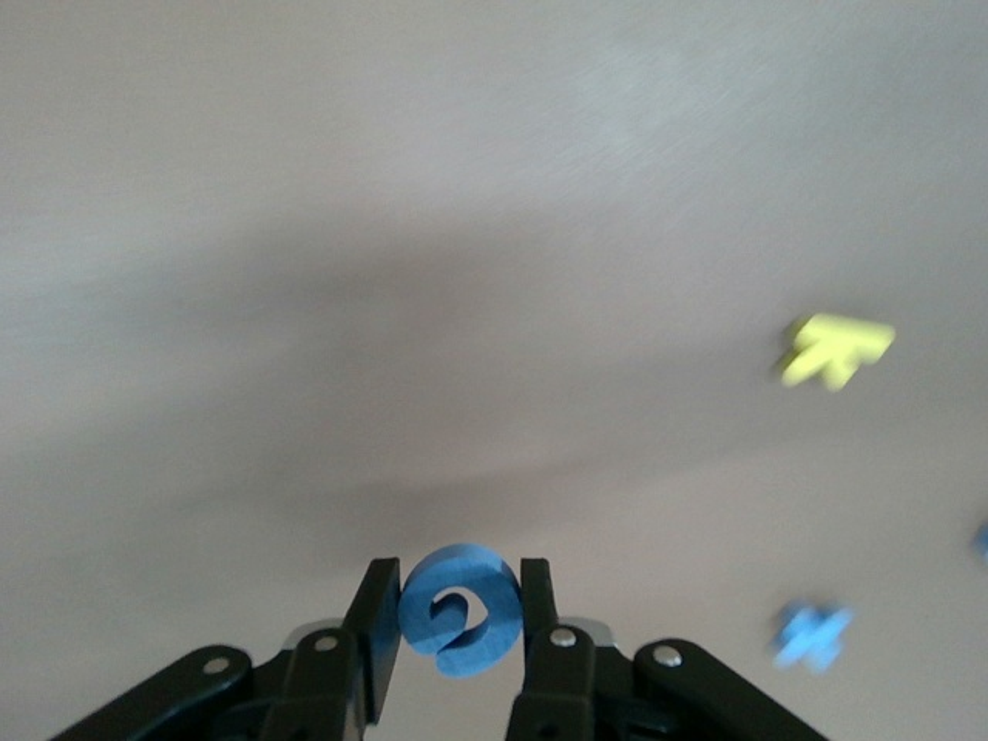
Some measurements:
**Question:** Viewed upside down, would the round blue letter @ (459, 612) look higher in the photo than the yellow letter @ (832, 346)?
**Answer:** Yes

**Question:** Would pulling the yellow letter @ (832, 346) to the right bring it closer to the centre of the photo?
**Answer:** No

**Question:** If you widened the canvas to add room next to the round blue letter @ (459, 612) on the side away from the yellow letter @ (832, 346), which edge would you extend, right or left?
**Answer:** Left

